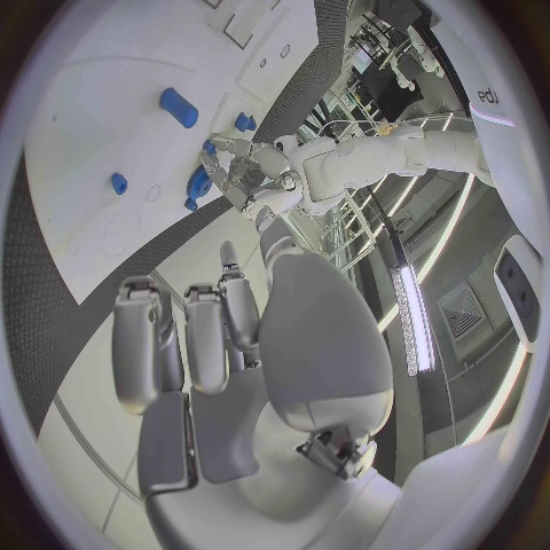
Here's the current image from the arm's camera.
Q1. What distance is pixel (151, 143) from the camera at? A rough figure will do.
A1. 0.11m

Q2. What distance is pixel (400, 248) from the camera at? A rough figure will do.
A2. 0.55m

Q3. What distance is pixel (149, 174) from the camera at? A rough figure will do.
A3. 0.14m

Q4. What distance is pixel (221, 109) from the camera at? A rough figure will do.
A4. 0.16m

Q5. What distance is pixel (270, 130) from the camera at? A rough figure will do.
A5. 0.38m

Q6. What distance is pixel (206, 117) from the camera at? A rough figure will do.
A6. 0.15m

